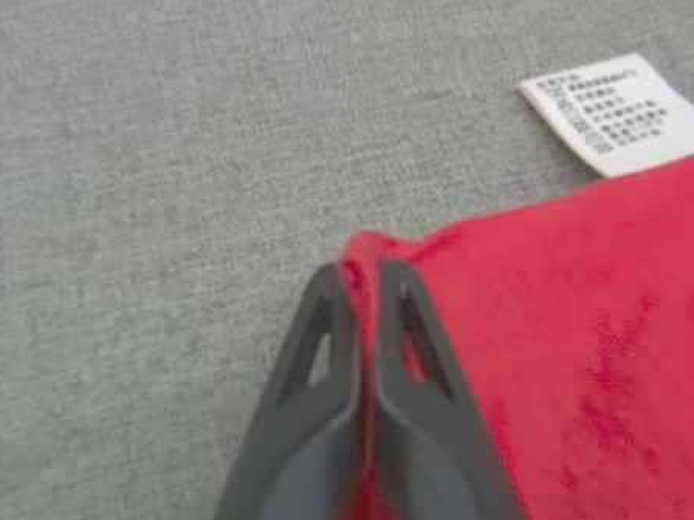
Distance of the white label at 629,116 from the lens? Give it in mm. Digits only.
133
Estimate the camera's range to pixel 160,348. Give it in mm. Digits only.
119
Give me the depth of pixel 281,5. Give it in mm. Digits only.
150
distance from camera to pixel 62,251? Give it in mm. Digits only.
128
